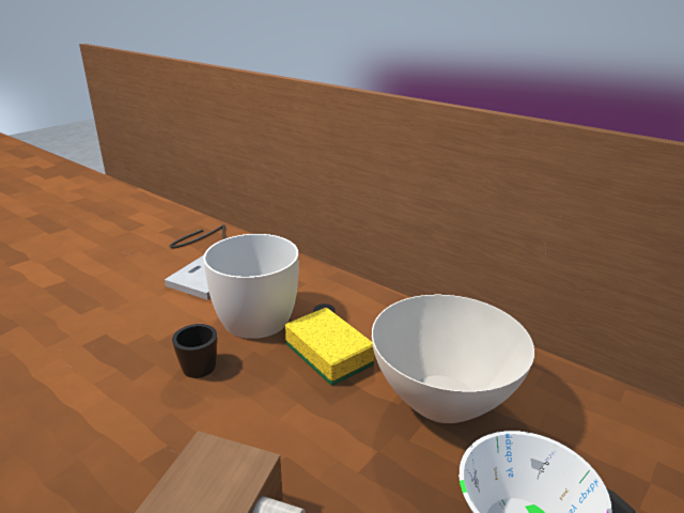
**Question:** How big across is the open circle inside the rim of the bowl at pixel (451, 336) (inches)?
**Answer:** 6.1

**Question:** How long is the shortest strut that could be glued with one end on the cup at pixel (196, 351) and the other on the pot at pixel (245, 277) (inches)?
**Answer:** 1.3

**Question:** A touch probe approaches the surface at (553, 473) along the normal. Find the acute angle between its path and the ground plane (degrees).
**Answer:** 25

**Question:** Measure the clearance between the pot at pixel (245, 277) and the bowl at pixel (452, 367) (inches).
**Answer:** 5.0

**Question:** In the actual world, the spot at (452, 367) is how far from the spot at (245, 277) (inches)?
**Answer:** 10.0

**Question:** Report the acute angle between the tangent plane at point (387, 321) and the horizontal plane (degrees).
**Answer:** 76

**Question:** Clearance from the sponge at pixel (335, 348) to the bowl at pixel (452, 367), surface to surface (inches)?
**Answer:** 1.1

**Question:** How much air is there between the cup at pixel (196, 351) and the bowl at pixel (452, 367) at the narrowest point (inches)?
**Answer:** 6.9

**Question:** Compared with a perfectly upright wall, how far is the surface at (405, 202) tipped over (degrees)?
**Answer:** 0

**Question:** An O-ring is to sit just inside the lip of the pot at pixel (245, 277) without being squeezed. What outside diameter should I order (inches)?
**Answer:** 4.3

